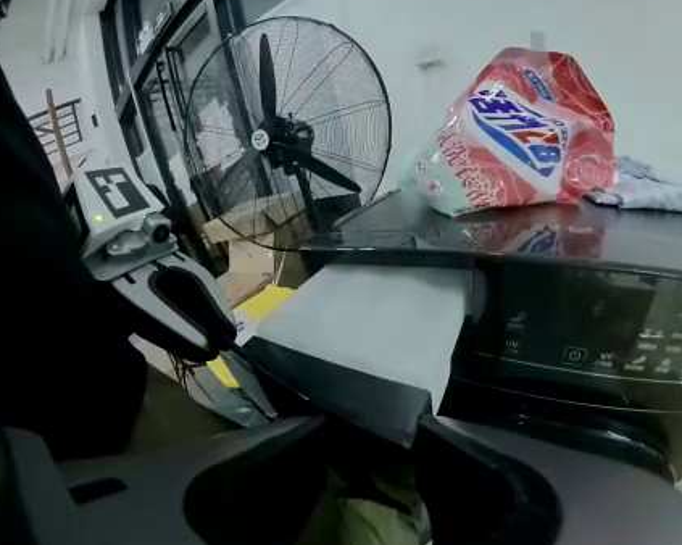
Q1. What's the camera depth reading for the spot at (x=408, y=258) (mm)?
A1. 225

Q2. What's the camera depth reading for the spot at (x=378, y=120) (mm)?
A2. 651

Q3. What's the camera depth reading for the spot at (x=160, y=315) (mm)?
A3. 171

